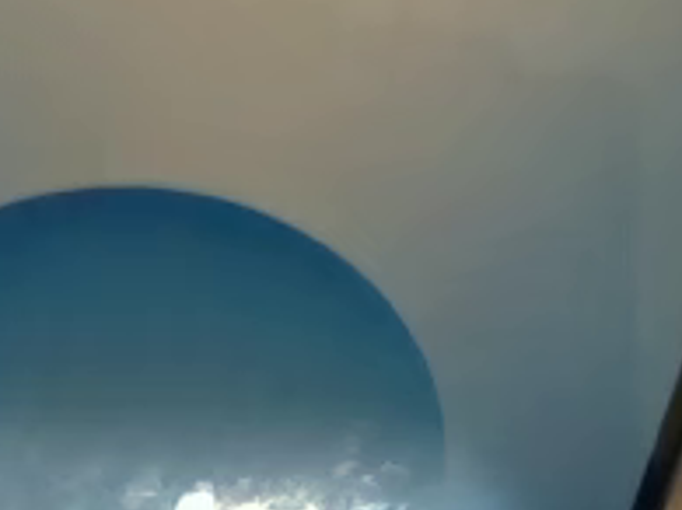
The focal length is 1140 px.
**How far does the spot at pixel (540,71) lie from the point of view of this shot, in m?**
0.072 m

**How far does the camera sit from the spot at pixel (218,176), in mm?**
70 mm

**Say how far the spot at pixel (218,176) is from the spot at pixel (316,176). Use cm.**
0.6 cm

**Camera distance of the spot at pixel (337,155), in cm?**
7.2 cm

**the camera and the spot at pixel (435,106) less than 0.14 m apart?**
yes

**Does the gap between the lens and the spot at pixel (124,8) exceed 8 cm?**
no

